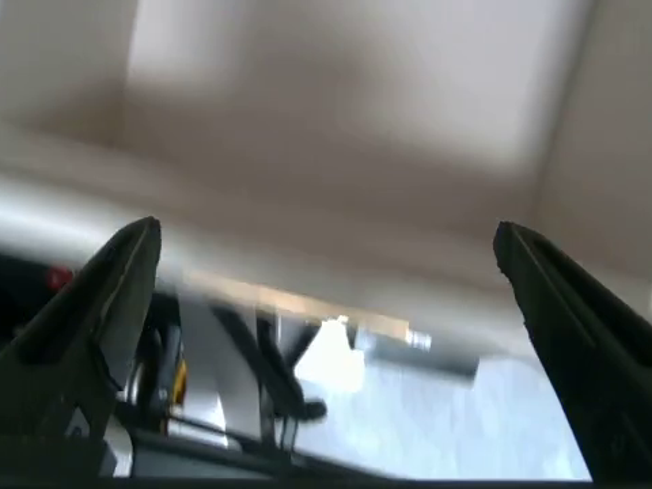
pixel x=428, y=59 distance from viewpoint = 34.9 cm
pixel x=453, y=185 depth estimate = 36.3 cm
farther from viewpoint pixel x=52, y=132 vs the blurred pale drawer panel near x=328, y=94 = the blurred pale drawer panel near x=328, y=94
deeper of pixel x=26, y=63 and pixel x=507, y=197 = pixel x=507, y=197
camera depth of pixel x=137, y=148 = 35.4 cm
